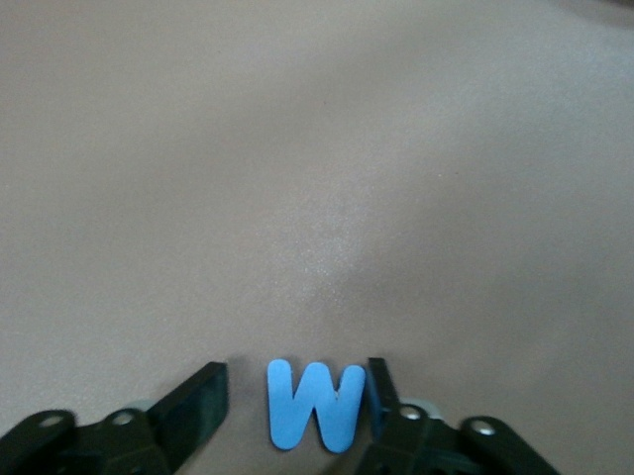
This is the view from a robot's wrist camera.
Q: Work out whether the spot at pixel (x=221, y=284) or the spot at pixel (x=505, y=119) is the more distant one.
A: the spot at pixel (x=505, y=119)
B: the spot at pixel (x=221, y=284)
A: A: the spot at pixel (x=505, y=119)
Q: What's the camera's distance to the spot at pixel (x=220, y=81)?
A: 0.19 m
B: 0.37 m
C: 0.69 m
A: A: 0.19 m
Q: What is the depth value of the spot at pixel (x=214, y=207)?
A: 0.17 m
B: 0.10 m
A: A: 0.17 m
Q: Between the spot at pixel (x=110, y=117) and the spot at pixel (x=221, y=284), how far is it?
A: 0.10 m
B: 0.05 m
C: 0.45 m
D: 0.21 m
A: A: 0.10 m
